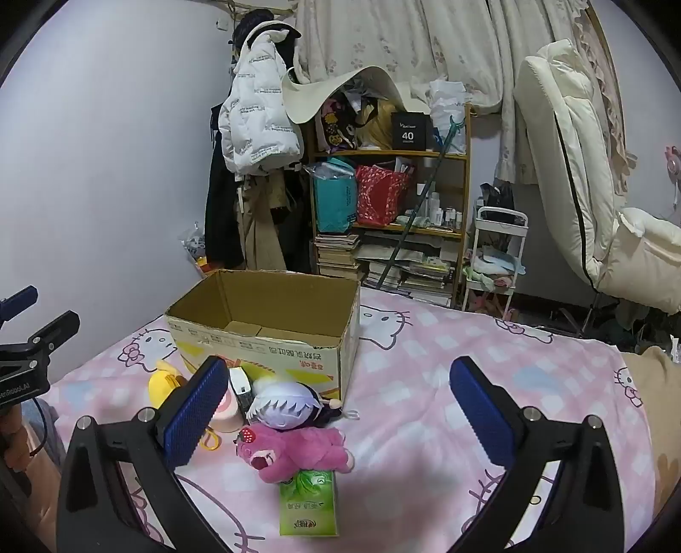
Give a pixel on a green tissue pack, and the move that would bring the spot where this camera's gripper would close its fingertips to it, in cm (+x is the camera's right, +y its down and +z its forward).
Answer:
(309, 502), offset (-2.8, 16.7, 4.9)

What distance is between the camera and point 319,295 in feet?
1.276

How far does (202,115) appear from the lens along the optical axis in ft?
3.483

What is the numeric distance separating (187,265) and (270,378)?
1204mm

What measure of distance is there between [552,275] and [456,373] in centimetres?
144.1

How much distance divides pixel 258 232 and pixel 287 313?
0.901 meters

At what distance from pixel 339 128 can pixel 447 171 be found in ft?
1.778

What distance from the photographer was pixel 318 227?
3.871 ft

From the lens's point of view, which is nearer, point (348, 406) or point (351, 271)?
point (348, 406)

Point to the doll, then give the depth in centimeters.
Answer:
(285, 404), 22.0 centimeters

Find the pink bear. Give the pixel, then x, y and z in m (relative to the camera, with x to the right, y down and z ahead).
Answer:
(298, 447), at (-0.038, 0.157, 0.212)

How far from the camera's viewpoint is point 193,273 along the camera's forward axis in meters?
1.274

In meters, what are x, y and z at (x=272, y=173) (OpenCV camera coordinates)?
(-0.316, -0.518, 1.149)

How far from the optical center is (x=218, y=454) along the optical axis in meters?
0.234

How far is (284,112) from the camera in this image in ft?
2.709

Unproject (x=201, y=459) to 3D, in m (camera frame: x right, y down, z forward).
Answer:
(-0.160, 0.207, 0.223)

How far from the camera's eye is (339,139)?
3.364 feet

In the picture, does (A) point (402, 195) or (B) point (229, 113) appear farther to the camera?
(A) point (402, 195)

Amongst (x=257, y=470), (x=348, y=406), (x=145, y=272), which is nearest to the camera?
(x=257, y=470)

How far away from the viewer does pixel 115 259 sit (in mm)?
864

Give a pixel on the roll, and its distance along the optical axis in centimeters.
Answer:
(228, 411), 25.5 centimeters

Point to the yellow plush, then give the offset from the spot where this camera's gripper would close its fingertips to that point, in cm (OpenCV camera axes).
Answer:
(164, 383), offset (-20.7, 8.3, 11.5)
